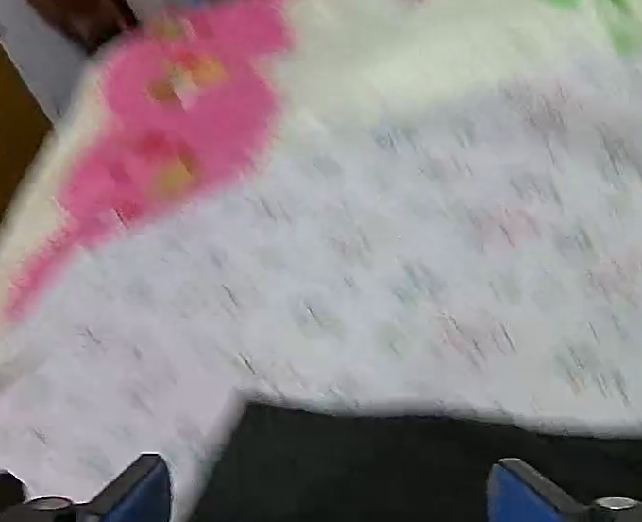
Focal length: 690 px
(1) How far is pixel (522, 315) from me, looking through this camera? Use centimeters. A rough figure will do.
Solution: Looks like 49 cm.
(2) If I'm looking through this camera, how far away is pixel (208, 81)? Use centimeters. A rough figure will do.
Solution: Somewhere near 91 cm.
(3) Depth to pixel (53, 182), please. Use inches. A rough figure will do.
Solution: That's 36 in.
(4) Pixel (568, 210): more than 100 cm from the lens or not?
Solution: no
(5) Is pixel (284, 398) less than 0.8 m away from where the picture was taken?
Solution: yes
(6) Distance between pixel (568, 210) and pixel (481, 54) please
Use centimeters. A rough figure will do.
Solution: About 22 cm.
